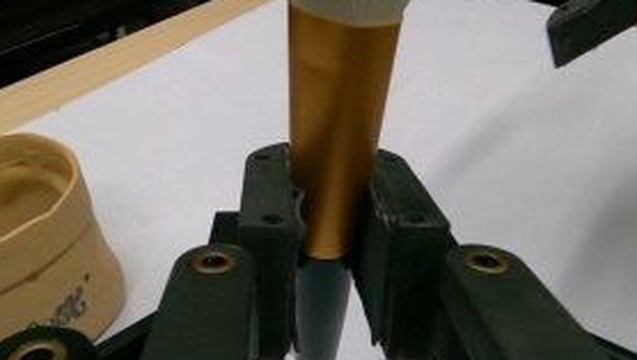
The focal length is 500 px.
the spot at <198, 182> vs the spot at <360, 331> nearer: the spot at <360, 331>
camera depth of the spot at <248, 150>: 316 mm
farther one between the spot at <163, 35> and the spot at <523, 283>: the spot at <163, 35>
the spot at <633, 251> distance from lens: 260 mm
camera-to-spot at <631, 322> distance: 228 mm
